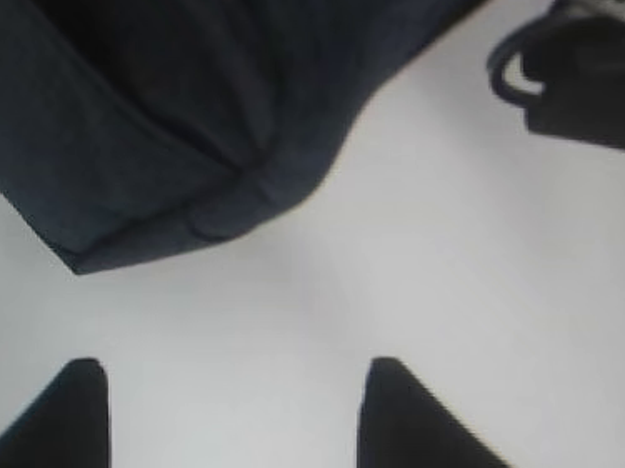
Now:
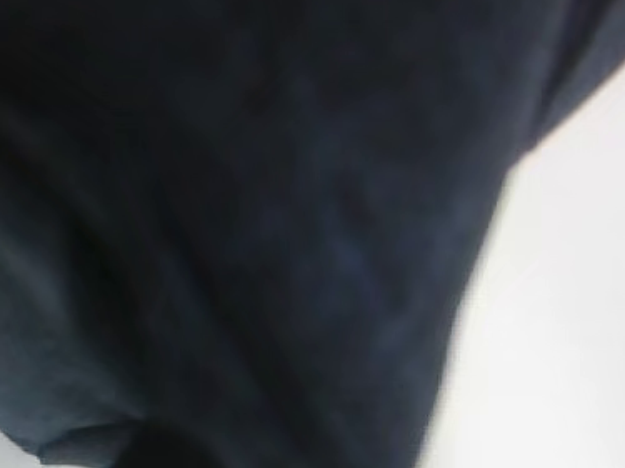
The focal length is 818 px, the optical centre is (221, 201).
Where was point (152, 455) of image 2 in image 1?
on the gripper
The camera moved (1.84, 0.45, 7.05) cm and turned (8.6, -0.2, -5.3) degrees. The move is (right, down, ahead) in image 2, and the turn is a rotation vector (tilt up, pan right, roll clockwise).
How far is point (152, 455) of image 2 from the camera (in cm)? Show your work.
Match in image 1: it moves with the camera, so can't triangulate
Estimated depth ~ 9.0 cm
